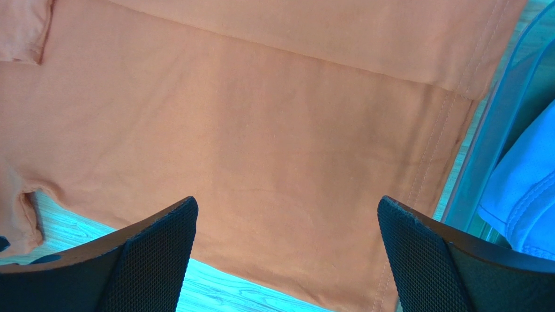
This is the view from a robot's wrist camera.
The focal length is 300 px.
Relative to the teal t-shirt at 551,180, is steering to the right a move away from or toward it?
toward
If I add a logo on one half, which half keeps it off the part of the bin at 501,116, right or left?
left
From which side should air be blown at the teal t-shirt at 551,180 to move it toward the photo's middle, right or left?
right
